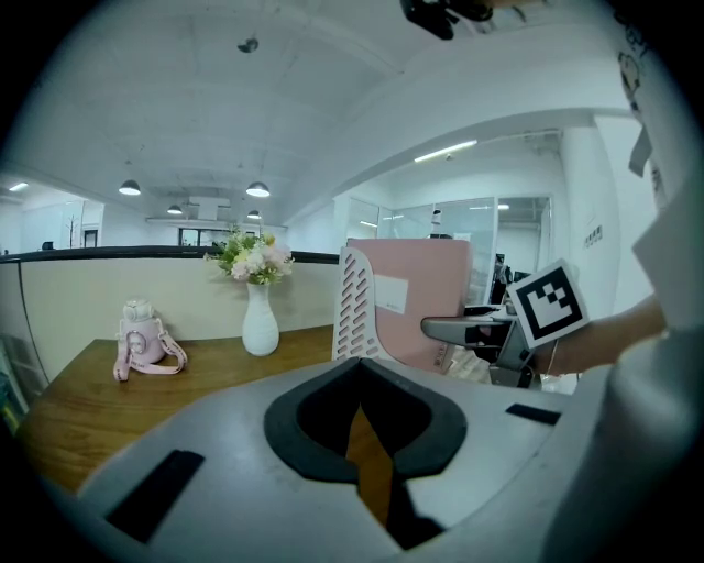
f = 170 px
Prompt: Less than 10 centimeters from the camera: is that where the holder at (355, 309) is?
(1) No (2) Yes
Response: 1

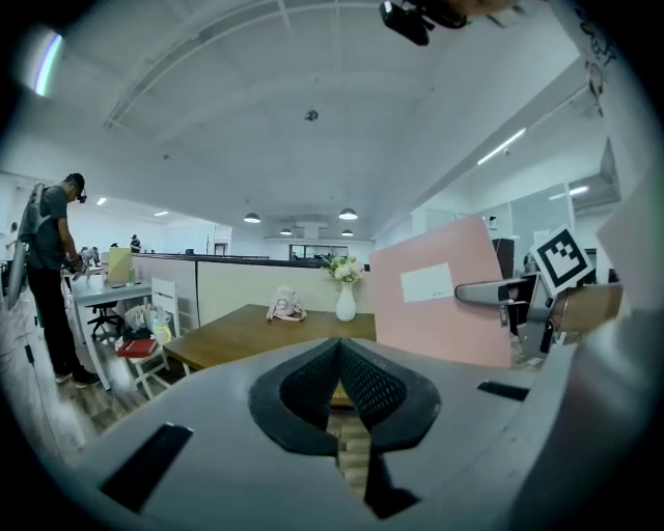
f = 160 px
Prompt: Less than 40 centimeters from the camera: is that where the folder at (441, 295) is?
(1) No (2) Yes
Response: 2

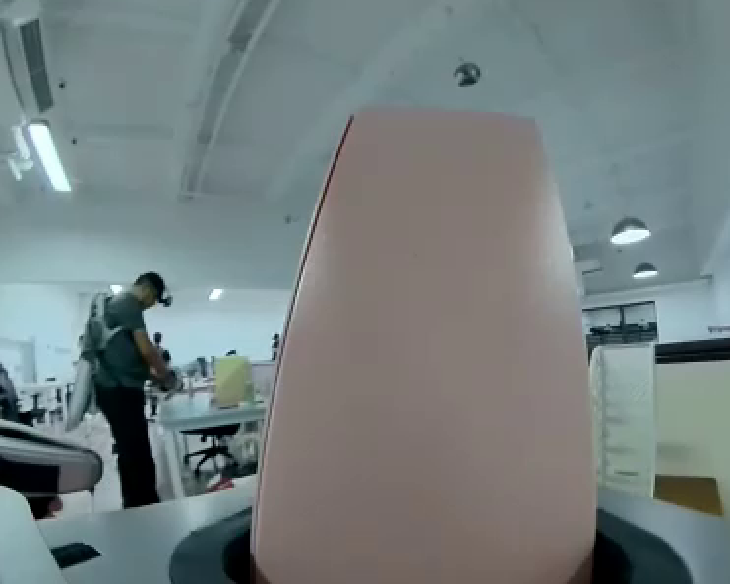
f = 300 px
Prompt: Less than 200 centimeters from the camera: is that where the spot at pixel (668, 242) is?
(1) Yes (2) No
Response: 2

